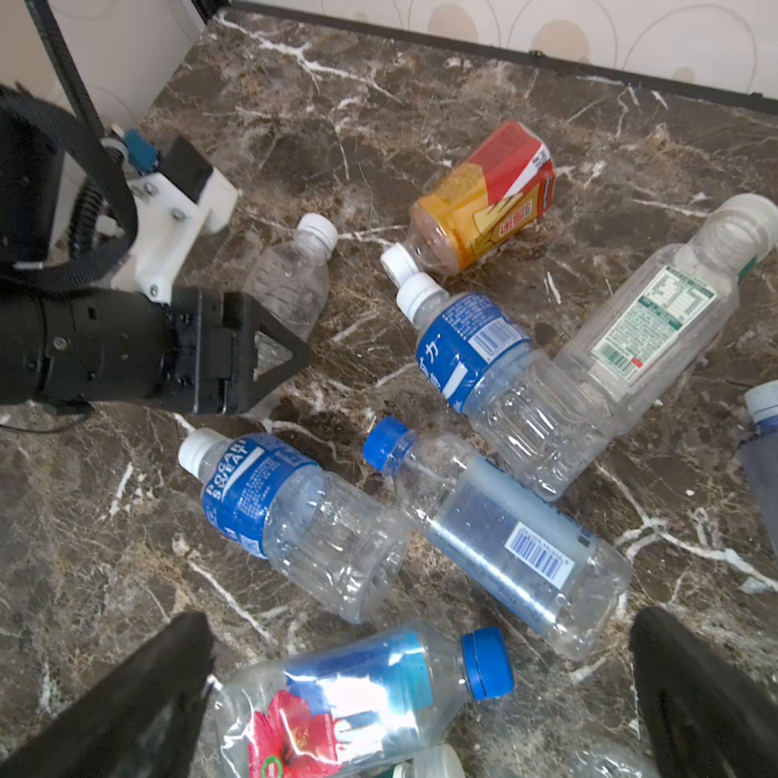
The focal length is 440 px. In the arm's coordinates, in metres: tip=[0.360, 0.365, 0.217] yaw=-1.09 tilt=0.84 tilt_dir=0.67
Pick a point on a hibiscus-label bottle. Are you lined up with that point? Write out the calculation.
Hibiscus-label bottle: pixel (338, 701)
Spot straight below the gripper: (476, 588)
Offset right in the picture ~ -0.073 m
Offset up in the picture ~ -0.049 m
Picture right, in the arm's axes = (cos(yaw), sin(yaw)) = (cos(-1.09), sin(-1.09)) = (0.462, -0.887)
Picture up, in the arm's axes = (-sin(yaw), cos(yaw)) = (0.887, 0.462)
Move = offset right * picture right + offset up * picture up = -0.073 * (0.462, -0.887) + (-0.049) * (0.887, 0.462) = (-0.077, 0.042) m
New position = tip + move = (0.360, 0.365) + (-0.077, 0.042) = (0.283, 0.407) m
Length of the move = sqrt((-0.077)**2 + 0.042**2) = 0.088 m
Lined up (within 0.02 m)? 0.088 >= 0.02, so no
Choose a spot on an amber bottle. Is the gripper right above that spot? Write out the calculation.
Amber bottle: pixel (479, 201)
Spot straight below the gripper: (476, 588)
Offset right in the picture ~ 0.016 m
Offset up in the picture ~ 0.227 m
Picture right, in the arm's axes = (cos(yaw), sin(yaw)) = (cos(-1.09), sin(-1.09)) = (0.462, -0.887)
Picture up, in the arm's axes = (-sin(yaw), cos(yaw)) = (0.887, 0.462)
Move = offset right * picture right + offset up * picture up = 0.016 * (0.462, -0.887) + 0.227 * (0.887, 0.462) = (0.209, 0.091) m
New position = tip + move = (0.360, 0.365) + (0.209, 0.091) = (0.569, 0.456) m
Length of the move = sqrt(0.209**2 + 0.091**2) = 0.228 m
Lined up (within 0.02 m)? 0.228 >= 0.02, so no
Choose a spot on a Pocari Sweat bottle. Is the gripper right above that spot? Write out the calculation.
Pocari Sweat bottle: pixel (297, 519)
Spot straight below the gripper: (476, 588)
Offset right in the picture ~ -0.100 m
Offset up in the picture ~ 0.036 m
Picture right, in the arm's axes = (cos(yaw), sin(yaw)) = (cos(-1.09), sin(-1.09)) = (0.462, -0.887)
Picture up, in the arm's axes = (-sin(yaw), cos(yaw)) = (0.887, 0.462)
Move = offset right * picture right + offset up * picture up = -0.100 * (0.462, -0.887) + 0.036 * (0.887, 0.462) = (-0.014, 0.105) m
New position = tip + move = (0.360, 0.365) + (-0.014, 0.105) = (0.346, 0.470) m
Length of the move = sqrt((-0.014)**2 + 0.105**2) = 0.106 m
Lined up (within 0.02 m)? 0.106 >= 0.02, so no
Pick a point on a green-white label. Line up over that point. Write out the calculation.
Green-white label: pixel (656, 323)
Spot straight below the gripper: (476, 588)
Offset right in the picture ~ 0.109 m
Offset up in the picture ~ 0.129 m
Picture right, in the arm's axes = (cos(yaw), sin(yaw)) = (cos(-1.09), sin(-1.09)) = (0.462, -0.887)
Picture up, in the arm's axes = (-sin(yaw), cos(yaw)) = (0.887, 0.462)
Move = offset right * picture right + offset up * picture up = 0.109 * (0.462, -0.887) + 0.129 * (0.887, 0.462) = (0.165, -0.037) m
New position = tip + move = (0.360, 0.365) + (0.165, -0.037) = (0.525, 0.328) m
Length of the move = sqrt(0.165**2 + (-0.037)**2) = 0.169 m
Already lined up (within 0.02 m)? 0.169 >= 0.02, so no
